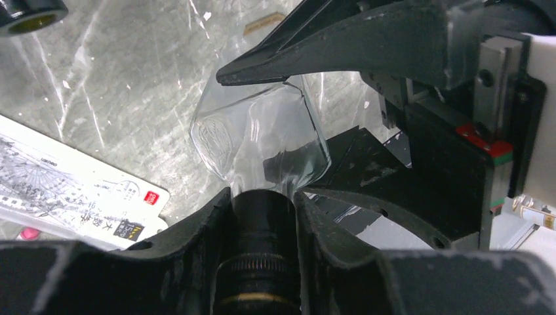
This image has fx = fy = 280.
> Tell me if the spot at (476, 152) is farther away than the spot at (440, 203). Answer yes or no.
no
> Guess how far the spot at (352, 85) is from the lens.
It's 0.388 m away.
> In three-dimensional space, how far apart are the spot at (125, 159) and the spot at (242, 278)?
Straight line: 0.239 m.
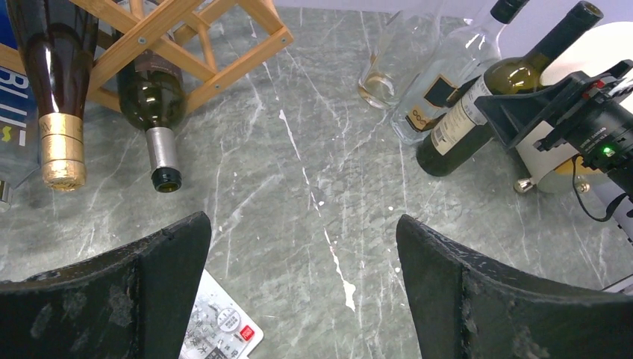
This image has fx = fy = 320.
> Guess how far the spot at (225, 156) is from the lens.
It's 0.463 m away.
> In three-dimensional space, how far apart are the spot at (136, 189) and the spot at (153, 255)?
Straight line: 0.354 m.
